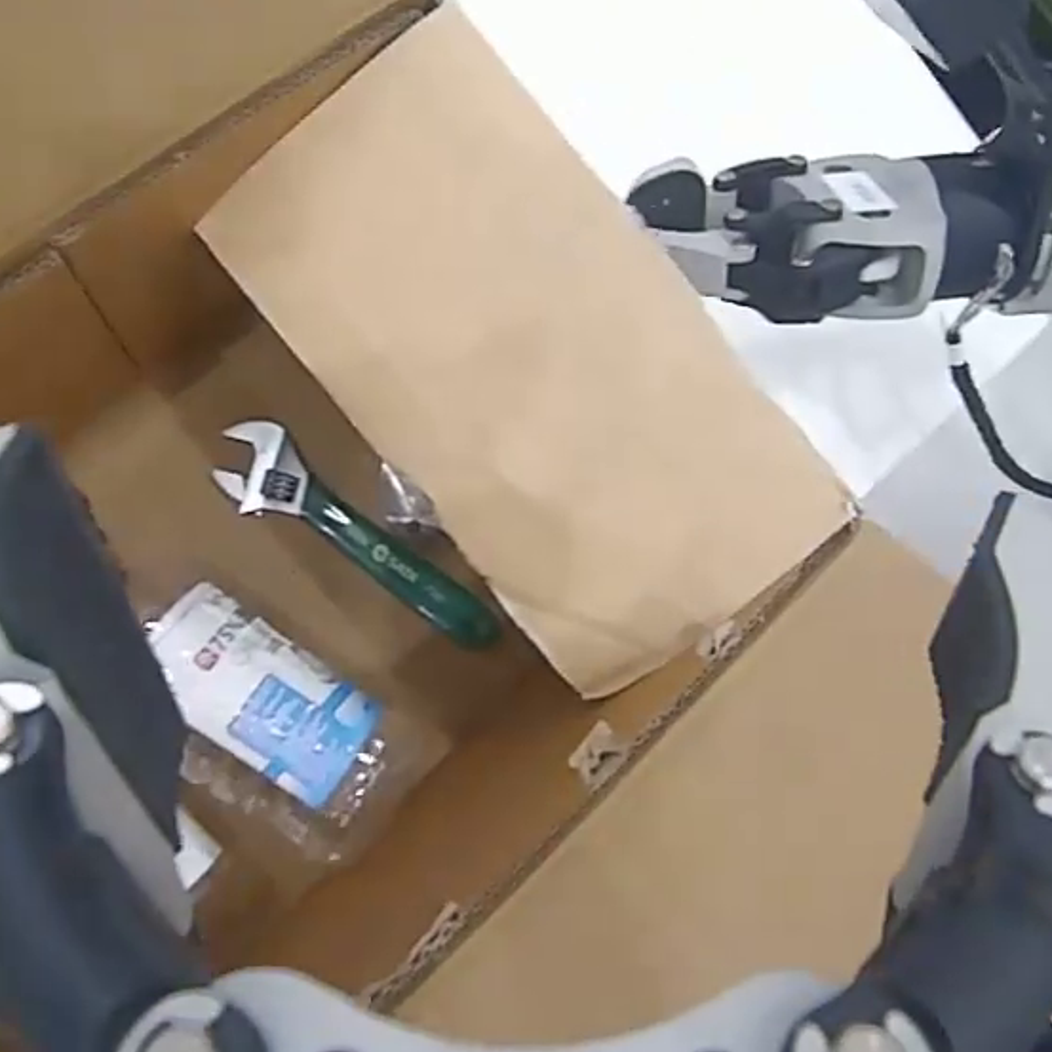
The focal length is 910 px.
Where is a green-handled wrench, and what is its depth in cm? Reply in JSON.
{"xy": [276, 480], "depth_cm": 42.1}
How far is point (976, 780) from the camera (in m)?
0.083
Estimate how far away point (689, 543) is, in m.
0.318
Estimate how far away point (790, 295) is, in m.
0.335
